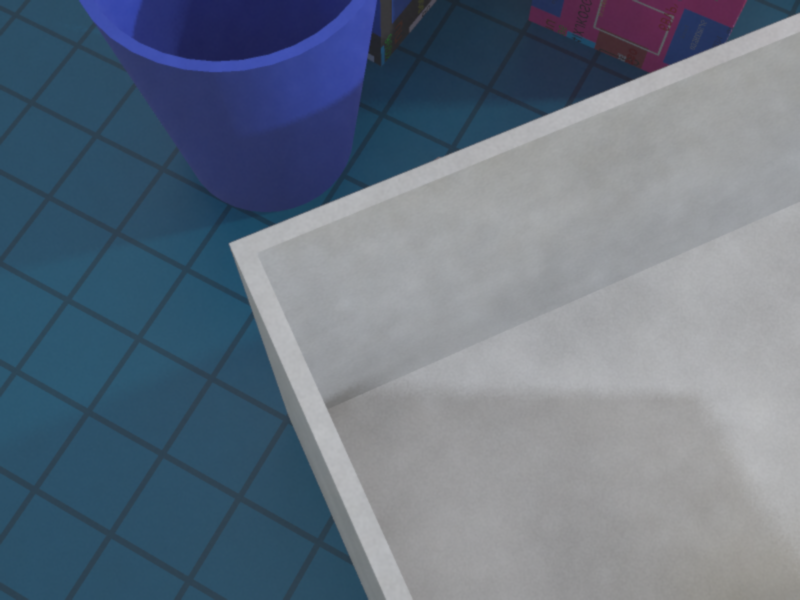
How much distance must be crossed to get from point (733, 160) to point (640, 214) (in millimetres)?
28

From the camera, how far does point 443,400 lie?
30.8cm

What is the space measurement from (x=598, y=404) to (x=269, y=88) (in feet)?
0.444

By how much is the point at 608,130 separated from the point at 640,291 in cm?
11.2

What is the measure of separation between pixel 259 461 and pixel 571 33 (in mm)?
182

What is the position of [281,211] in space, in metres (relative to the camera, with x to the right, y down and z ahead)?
(-0.039, -0.029, 0.335)

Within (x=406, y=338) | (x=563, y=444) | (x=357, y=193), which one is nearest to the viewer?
(x=357, y=193)

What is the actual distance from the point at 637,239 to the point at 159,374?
14.8 cm

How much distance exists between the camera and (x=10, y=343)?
0.317 metres

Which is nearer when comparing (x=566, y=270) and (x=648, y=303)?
(x=566, y=270)

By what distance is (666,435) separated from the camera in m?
0.304

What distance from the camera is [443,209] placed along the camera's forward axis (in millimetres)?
218

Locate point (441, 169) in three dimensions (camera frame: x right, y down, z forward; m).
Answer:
(0.008, -0.026, 0.205)

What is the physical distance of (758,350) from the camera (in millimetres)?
315

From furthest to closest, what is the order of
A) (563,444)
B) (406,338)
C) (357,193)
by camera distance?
(563,444) → (406,338) → (357,193)

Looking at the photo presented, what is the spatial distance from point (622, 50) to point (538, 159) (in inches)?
6.09

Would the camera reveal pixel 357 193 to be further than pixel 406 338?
No

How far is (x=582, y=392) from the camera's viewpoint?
30.9 centimetres

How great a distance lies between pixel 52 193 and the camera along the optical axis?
0.337 meters

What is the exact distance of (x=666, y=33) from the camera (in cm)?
33.5

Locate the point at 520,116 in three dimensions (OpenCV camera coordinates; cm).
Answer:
(4.1, -6.2, 35.0)

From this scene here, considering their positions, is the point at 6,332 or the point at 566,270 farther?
the point at 6,332

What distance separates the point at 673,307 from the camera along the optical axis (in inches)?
12.60
